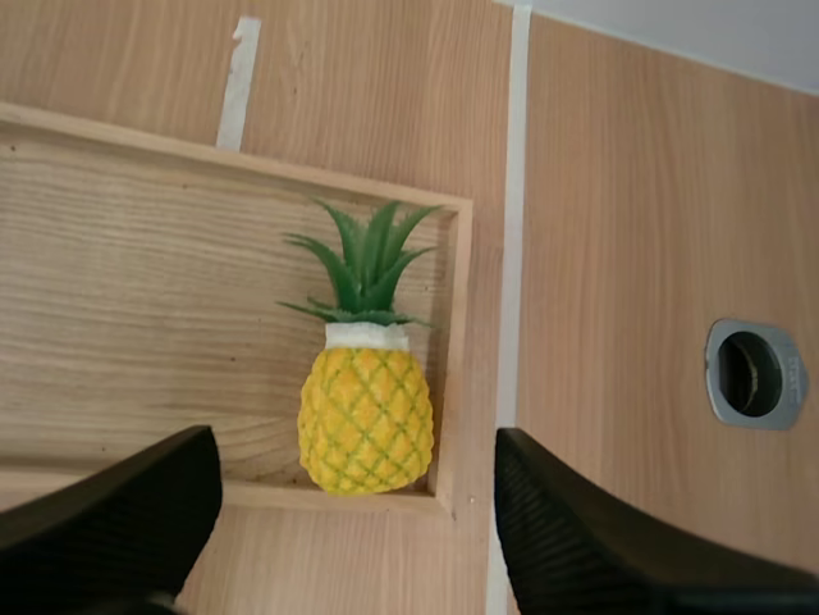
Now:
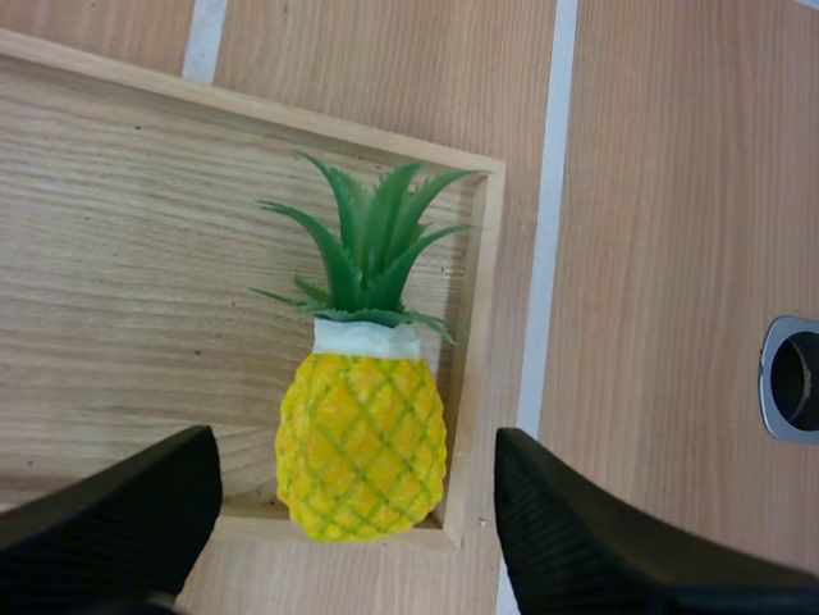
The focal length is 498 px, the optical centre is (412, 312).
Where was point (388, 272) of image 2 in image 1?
[381, 282]
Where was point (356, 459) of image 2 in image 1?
[361, 423]
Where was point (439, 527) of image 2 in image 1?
[432, 495]
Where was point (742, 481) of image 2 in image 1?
[699, 461]
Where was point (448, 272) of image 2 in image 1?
[431, 290]
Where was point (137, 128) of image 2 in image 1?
[184, 187]
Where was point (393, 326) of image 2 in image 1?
[386, 324]
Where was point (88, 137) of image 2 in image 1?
[148, 196]
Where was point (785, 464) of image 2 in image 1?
[735, 446]
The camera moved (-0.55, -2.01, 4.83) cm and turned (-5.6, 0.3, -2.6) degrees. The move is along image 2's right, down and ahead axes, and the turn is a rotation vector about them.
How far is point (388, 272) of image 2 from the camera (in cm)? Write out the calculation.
Match in image 1: (381, 282)
Lens distortion: small
Corrected for the turn = (381, 282) rotated by (5.6, -0.3, 2.6) degrees = (381, 231)
Parallax in y = 231 - 272 = -41 px
Pixels from centre = 231 - 312 = -81 px
Depth = (focal length × move down - pixels from centre × move ahead) / parallax = (498 × (-2.01) - (-81) × 4.83) / (-41) = (-1000.98 - (-391.23)) / (-41) = -609.75 / (-41) = 14.9 cm
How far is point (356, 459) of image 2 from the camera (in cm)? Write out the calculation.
Match in image 1: (361, 423)
Lens distortion: small
Corrected for the turn = (361, 423) rotated by (5.6, -0.3, 2.6) degrees = (355, 370)
Parallax in y = 370 - 459 = -89 px
Pixels from centre = 370 - 312 = 58 px
Depth = (focal length × move down - pixels from centre × move ahead) / parallax = (498 × (-2.01) - 58 × 4.83) / (-89) = (-1000.98 - 280.14) / (-89) = -1281.12 / (-89) = 14.4 cm
